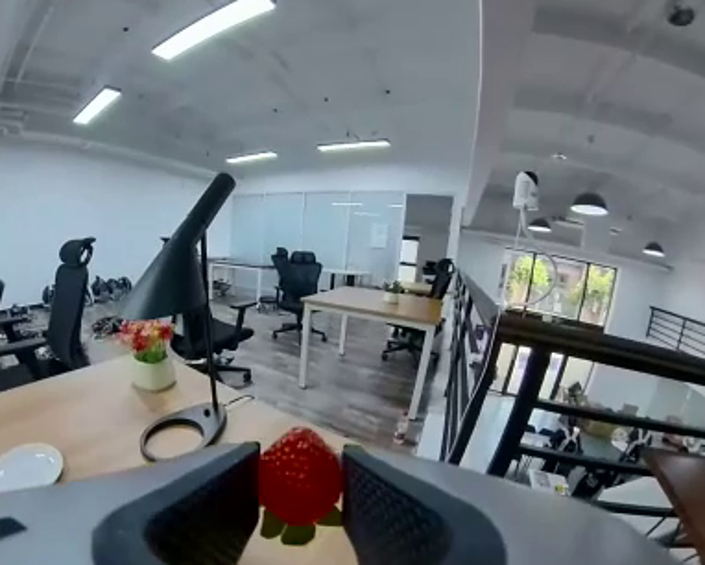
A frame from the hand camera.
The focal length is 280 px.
> How far away from the viewer does pixel column 460, row 157 sit? Roughly is fine. Spell it out.
Five hundred one centimetres
> What distance separates pixel column 194, row 292 from the camera? Roughly is fine. Spell it out.
Forty centimetres
> Compute the depth of pixel column 366, row 60 in camera coordinates. Roughly is fine. Spell it out.
Three hundred thirty-five centimetres
> So how far away from us is pixel column 550, row 176 in this picture? Roughly is fine. Spell it out.
Five hundred forty-six centimetres
